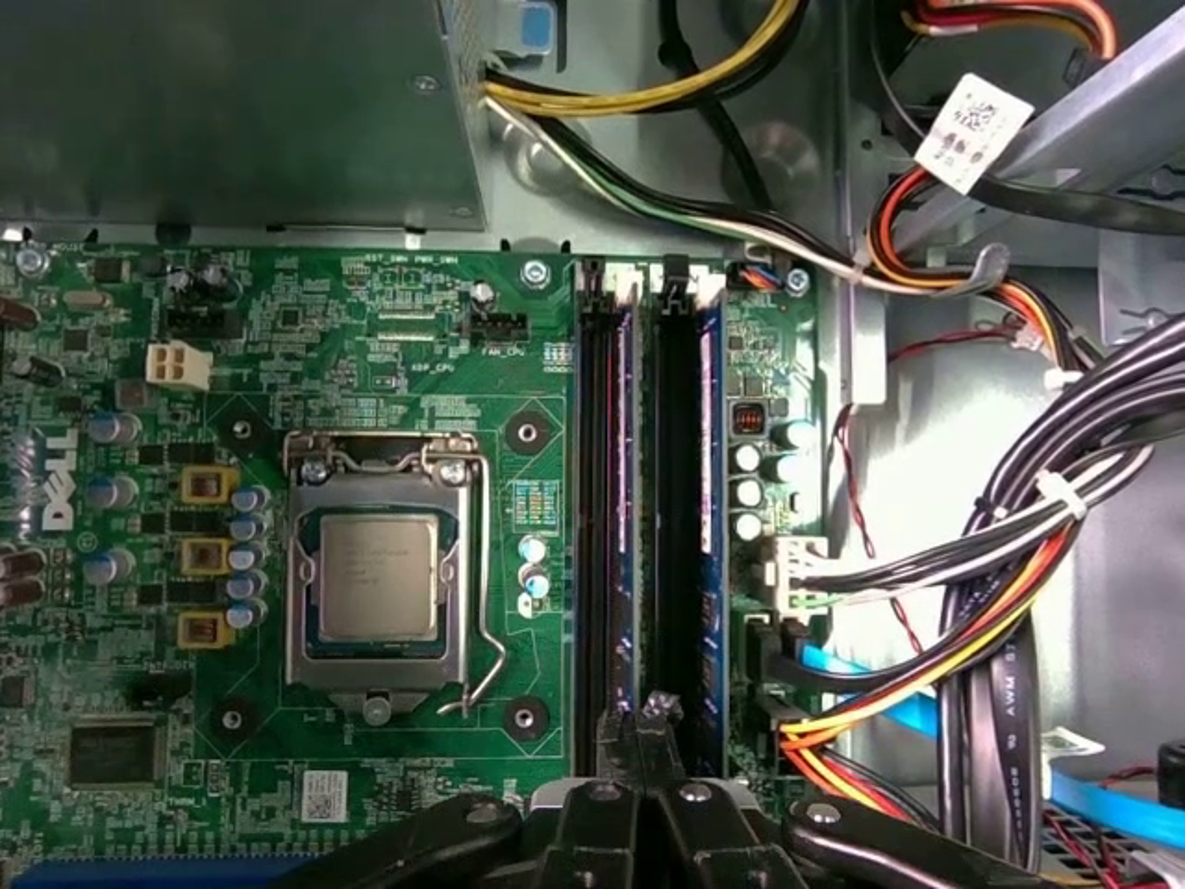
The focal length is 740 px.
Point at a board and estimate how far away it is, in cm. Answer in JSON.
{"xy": [356, 341], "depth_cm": 19.6}
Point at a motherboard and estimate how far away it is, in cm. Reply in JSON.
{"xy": [360, 517], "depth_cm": 18.8}
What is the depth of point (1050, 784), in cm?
17.3
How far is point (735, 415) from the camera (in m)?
0.20
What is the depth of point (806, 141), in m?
0.22
